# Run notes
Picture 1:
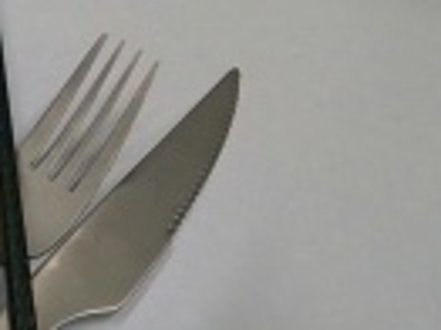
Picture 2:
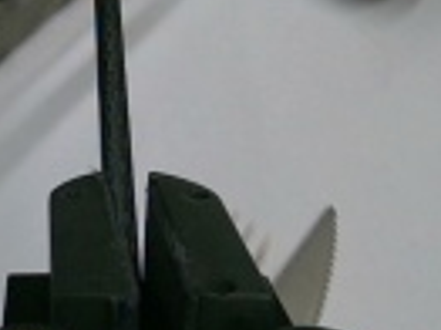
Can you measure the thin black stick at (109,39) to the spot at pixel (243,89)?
14 cm.
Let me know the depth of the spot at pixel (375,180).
26 cm.
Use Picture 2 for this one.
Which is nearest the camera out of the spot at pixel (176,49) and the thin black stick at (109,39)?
The thin black stick at (109,39).
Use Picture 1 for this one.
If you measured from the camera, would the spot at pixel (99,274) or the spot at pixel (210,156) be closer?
The spot at pixel (99,274).
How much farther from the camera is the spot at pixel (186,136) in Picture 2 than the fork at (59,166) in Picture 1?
6 cm.
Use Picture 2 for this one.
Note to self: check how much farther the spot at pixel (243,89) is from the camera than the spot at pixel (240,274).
19 cm.
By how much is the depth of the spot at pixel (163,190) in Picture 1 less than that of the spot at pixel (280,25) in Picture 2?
10 cm.
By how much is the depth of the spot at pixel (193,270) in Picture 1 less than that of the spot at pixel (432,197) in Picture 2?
8 cm.
